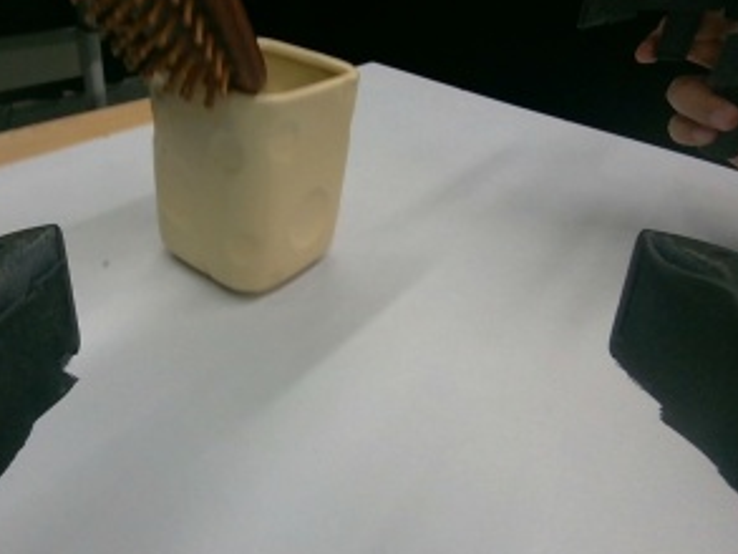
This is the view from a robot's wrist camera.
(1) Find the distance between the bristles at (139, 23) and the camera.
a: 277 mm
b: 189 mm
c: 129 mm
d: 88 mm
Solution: b
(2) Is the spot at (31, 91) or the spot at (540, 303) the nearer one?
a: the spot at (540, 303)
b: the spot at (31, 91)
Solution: a
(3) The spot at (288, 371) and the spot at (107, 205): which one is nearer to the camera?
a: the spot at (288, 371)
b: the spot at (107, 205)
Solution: a
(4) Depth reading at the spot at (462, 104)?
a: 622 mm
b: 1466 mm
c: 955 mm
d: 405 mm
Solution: a
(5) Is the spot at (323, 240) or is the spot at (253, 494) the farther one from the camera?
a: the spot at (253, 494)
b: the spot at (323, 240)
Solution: b
